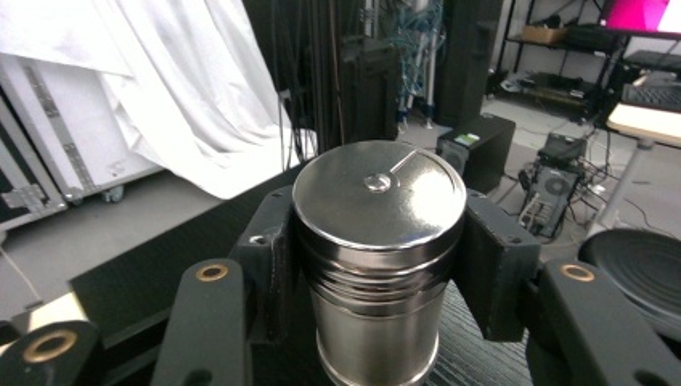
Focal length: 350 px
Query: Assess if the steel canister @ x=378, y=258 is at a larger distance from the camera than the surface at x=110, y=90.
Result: no
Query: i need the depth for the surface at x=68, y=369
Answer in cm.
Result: I'd say 4.9 centimetres.
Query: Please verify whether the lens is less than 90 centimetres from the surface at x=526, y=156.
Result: no
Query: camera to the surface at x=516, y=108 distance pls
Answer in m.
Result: Roughly 2.588 metres.
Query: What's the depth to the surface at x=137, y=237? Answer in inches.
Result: Somewhere near 59.0 inches.
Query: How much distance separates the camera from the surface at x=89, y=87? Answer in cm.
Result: It's roughly 140.0 centimetres from the lens.
